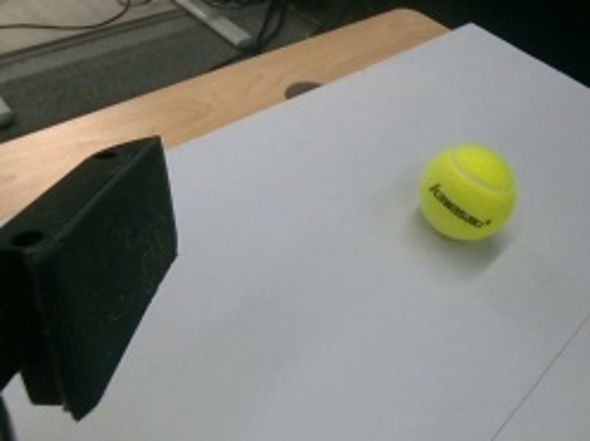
Determine whether the tennis ball located at (467, 179) is narrower than 3.8 cm.
Answer: no
How much distance separates the camera from the tennis ball located at (467, 179)?
Answer: 33.1 cm
